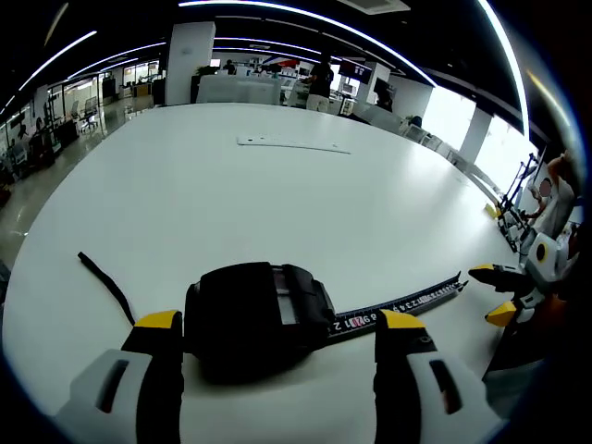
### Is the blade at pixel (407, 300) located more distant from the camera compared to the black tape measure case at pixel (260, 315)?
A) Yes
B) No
A

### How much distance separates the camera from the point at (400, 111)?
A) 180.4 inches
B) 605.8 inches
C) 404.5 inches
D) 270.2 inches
A

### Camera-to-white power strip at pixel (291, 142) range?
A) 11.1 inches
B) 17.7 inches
B

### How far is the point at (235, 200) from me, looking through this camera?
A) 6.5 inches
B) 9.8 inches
B

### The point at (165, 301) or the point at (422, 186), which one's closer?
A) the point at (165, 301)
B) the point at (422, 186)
A

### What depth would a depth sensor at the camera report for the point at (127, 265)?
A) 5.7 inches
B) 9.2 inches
A

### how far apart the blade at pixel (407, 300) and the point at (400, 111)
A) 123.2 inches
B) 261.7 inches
B

